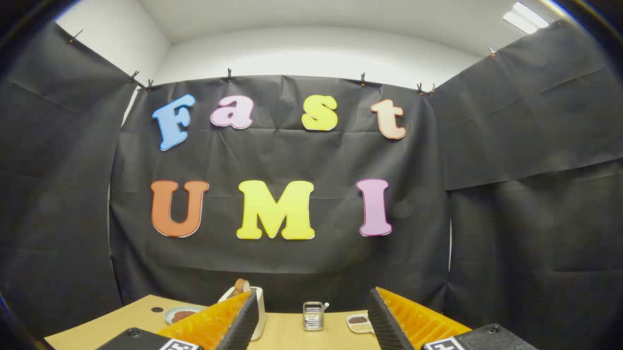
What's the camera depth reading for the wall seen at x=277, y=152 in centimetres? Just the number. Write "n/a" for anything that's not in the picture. 114.8
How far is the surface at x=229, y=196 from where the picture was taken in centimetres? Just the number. 105.7
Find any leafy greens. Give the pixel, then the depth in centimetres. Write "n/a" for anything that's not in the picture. n/a
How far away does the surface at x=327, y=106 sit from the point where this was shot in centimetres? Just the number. 126.3
